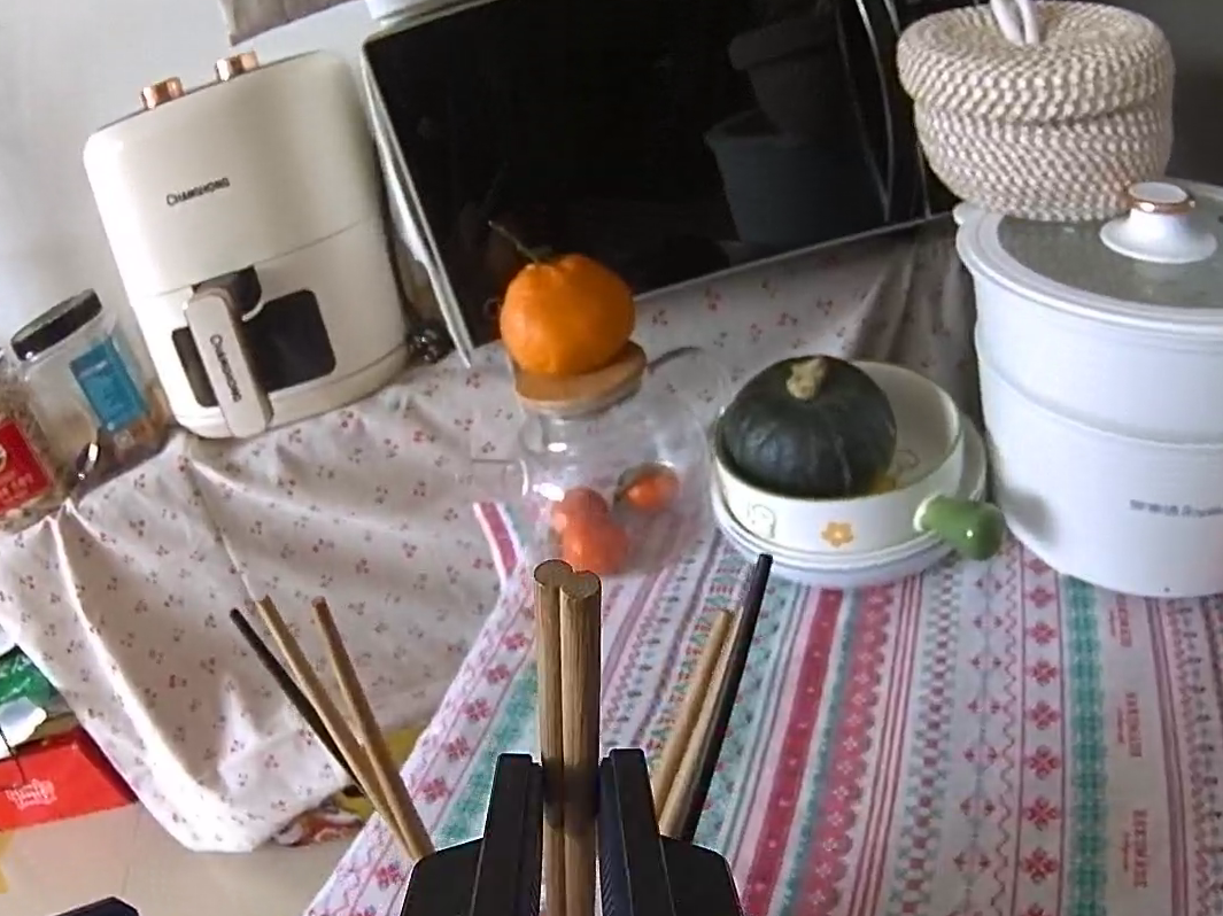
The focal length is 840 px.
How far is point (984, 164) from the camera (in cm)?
39.1
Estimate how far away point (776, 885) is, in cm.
34.9
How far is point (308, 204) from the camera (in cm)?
59.7
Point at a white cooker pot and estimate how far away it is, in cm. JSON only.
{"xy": [1150, 351], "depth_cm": 30.7}
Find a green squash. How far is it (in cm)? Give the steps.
Position in the image: (811, 429)
Endpoints: (720, 428), (896, 428)
Span in pixels = 896 − 720 = 176 px
Physical span ≈ 10.4 cm
Distance from the camera = focal length × physical span / span in pixels = 840 × 10.4 / 176 = 49.6 cm
